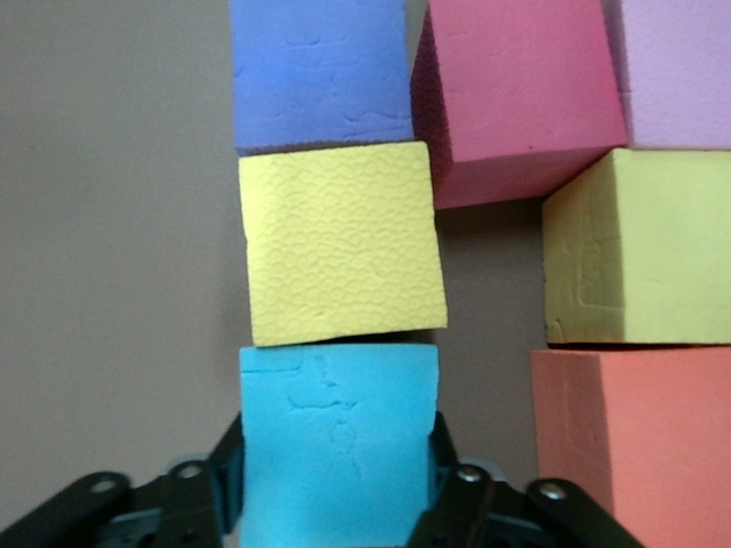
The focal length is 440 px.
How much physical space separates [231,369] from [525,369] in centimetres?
12.9

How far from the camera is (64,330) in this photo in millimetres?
192

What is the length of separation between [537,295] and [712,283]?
68mm

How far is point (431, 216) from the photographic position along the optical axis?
13.7cm

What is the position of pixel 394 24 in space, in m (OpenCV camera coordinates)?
(0.009, -0.085, 0.147)

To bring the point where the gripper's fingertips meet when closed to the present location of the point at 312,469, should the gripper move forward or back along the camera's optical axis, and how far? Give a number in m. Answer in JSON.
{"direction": "back", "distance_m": 0.033}

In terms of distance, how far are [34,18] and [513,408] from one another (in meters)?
0.285

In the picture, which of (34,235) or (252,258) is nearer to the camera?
(252,258)

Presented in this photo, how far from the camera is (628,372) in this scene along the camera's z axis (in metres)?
0.137

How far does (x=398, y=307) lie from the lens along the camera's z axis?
5.26 inches

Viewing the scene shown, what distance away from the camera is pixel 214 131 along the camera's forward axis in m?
0.204

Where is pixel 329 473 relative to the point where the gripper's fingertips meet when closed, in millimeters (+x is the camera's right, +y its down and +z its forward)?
(-1, -4, -33)

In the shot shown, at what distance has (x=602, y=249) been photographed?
152 millimetres

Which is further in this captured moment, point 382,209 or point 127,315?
point 127,315

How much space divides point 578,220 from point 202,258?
0.516 ft

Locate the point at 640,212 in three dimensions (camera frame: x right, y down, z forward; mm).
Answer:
(88, -21, 142)

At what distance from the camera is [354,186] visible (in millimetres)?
138

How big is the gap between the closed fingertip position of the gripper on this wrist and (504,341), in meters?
0.084

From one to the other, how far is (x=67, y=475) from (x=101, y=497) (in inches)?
4.31

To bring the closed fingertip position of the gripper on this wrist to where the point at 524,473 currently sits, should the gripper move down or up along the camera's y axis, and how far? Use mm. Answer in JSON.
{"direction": "down", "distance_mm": 21}

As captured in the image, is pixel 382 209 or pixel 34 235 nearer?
pixel 382 209

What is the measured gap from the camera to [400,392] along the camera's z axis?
13.5 cm

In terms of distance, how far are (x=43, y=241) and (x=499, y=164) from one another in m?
0.197

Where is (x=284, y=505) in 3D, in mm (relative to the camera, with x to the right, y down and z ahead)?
(-25, 67, 130)

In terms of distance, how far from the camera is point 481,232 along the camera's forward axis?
0.201 metres
